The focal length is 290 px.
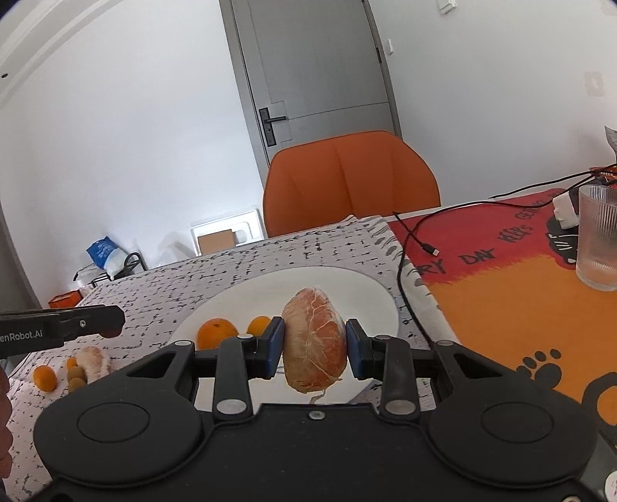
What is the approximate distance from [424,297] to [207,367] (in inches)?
8.80

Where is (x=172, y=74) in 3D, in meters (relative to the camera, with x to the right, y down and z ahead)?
(-0.886, -1.105, 1.351)

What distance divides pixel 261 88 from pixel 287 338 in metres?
1.682

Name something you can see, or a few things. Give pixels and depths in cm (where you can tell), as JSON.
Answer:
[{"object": "glass", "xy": [598, 236]}, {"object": "large peeled citrus segment", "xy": [314, 342], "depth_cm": 11.8}, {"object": "plate", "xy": [347, 286], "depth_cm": 27.4}]

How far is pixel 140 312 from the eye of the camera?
1.214ft

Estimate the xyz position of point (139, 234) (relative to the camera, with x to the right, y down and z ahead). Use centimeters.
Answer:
(-124.8, -14.5, 173.9)

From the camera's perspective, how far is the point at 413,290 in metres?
0.276

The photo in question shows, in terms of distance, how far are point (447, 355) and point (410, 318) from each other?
17.6cm

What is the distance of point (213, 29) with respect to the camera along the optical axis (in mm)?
1262

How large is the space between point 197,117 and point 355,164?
1227mm

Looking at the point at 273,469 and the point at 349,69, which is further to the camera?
the point at 349,69

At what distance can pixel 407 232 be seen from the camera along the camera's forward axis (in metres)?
0.424

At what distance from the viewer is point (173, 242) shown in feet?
5.830

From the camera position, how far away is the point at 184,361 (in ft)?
0.244

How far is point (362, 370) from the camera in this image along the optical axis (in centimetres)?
9.3

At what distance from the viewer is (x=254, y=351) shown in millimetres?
95

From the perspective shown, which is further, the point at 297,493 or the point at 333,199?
the point at 333,199

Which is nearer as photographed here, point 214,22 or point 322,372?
point 322,372
